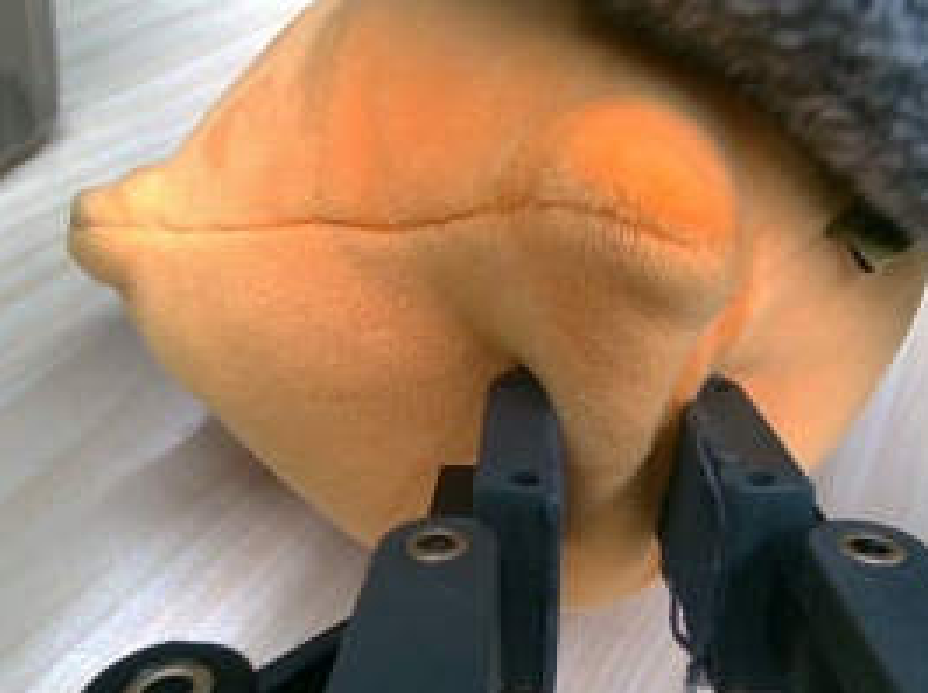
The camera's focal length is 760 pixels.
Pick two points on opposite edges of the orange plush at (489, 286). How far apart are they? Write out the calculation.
Actual size ~ 8.7 cm
Edge pixels: (299, 489), (692, 71)
Apparent size = sqrt((692 - 299)**2 + (489 - 71)**2) = 574 px
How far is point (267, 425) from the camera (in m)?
0.116
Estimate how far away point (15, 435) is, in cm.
14.5
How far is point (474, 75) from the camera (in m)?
0.107
